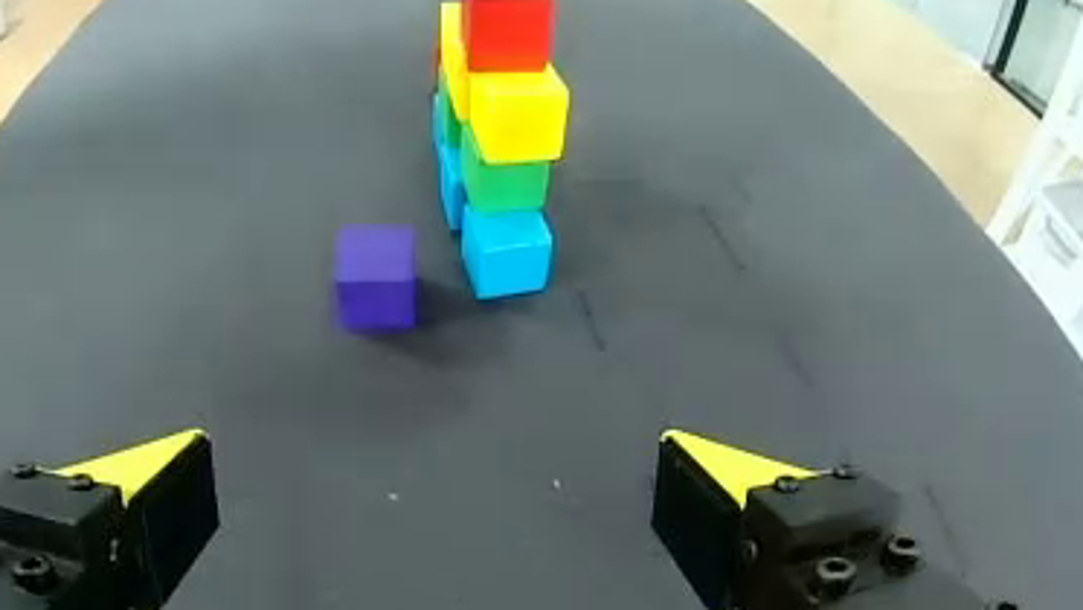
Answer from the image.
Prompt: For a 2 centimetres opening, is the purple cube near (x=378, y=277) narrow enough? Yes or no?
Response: no

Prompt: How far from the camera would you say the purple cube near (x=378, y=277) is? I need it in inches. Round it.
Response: 9 inches

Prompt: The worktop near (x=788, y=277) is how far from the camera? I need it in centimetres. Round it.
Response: 27 centimetres

